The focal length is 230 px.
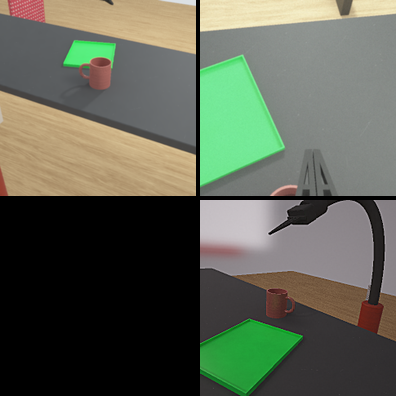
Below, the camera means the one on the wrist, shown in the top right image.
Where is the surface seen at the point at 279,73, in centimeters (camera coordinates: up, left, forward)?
(5.2, 3.9, 48.4)

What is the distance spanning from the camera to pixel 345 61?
0.502m

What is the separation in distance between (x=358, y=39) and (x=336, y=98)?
163 mm

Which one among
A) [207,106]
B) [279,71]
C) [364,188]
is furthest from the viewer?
[279,71]

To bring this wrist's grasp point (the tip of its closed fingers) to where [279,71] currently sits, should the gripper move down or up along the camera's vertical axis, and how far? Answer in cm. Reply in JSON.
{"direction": "up", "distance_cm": 8.8}

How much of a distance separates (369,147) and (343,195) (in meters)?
0.096

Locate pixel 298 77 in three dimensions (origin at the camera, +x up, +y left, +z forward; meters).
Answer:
(0.043, -0.002, 0.480)

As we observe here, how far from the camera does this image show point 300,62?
0.498 meters

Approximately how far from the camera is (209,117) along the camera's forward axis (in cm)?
42.9

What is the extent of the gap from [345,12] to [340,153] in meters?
1.569

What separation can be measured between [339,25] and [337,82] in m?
0.159

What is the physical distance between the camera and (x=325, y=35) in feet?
1.759

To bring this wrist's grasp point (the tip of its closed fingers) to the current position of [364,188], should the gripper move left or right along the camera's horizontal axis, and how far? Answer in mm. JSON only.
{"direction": "right", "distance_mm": 100}

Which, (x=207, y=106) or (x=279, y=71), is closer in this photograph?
(x=207, y=106)

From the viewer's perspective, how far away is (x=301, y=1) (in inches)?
73.12

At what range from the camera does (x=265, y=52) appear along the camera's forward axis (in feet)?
1.667

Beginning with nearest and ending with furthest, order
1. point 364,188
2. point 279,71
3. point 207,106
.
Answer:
point 364,188 → point 207,106 → point 279,71

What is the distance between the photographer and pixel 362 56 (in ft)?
1.670

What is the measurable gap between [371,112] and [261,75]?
0.756ft

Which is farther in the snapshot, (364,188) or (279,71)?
(279,71)

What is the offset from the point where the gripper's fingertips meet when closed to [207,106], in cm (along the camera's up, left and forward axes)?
(1.5, 18.3, 30.1)

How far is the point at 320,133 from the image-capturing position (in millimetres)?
423

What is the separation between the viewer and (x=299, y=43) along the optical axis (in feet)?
1.716

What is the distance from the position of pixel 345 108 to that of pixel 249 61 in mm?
226

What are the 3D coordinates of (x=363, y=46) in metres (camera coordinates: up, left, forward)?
(0.115, -0.147, 0.522)

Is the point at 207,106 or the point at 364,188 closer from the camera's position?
the point at 364,188
